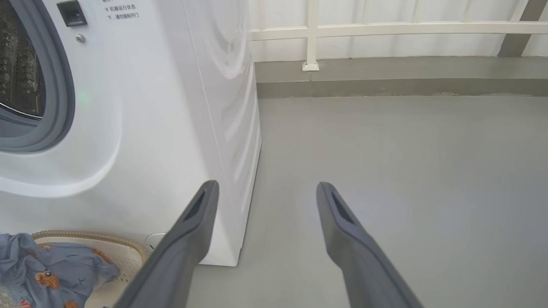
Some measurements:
Say the depth of the low kerb at (391,79). Report lengths in inches. Answer in JSON.
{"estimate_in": 38.0}
Where along the depth axis is the white railing at (391,29), counting from the camera? Report lengths in inches. Answer in JSON.
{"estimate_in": 36.7}
I need to know if the point at (155,2) is closer than 9.7 inches to the camera. Answer in JSON.
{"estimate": true}
How far away does the point at (235,207) sit from the point where this was shot? Report lengths in inches. Answer in JSON.
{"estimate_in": 17.6}
From this vantage point, how far off is the point at (66,109)? Report lengths in inches. Answer in JSON.
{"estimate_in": 10.9}
